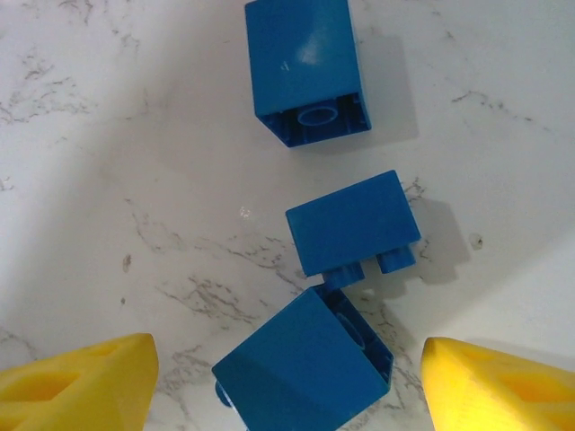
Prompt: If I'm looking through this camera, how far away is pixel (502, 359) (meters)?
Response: 0.08m.

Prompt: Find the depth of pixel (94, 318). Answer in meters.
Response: 0.15m.

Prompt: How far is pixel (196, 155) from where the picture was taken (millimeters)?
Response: 146mm.

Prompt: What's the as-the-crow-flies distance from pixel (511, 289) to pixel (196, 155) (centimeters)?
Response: 12cm.

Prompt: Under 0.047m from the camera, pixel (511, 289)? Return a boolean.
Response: False

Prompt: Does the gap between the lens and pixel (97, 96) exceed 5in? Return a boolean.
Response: True

